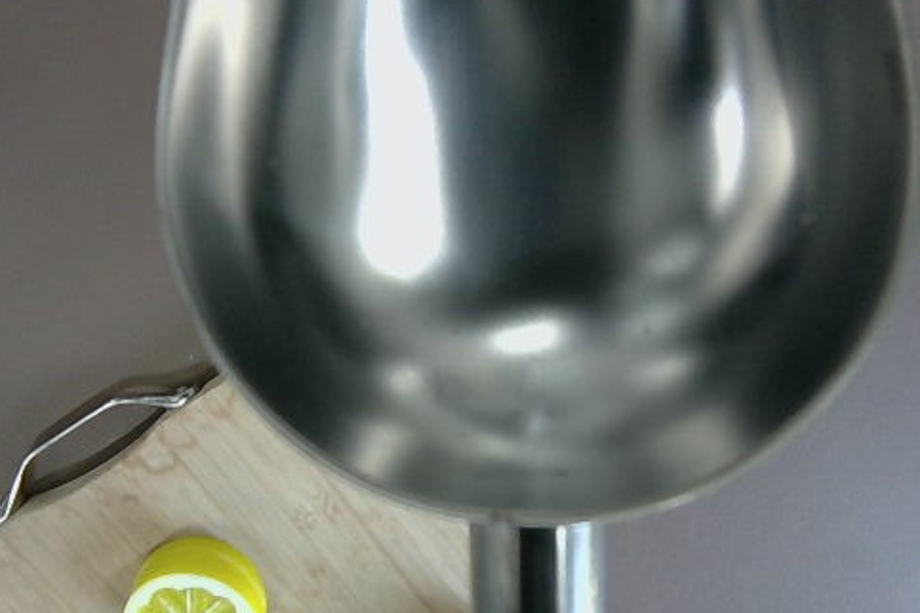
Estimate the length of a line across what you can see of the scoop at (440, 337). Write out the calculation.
Actual size ≈ 8.6 cm
Opposite edges: (208, 337), (863, 337)
Size in pixels = 863 - 208 = 655 px
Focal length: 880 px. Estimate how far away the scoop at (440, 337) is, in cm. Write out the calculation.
Depth = focal length · actual size / size in pixels = 880 · 8.6 / 655 = 11.6 cm
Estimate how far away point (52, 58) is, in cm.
33.7
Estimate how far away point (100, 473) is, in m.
0.379
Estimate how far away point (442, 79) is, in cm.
12.2
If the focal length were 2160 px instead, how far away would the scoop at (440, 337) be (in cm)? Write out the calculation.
Depth = focal length · actual size / size in pixels = 2160 · 8.6 / 655 = 28.4 cm
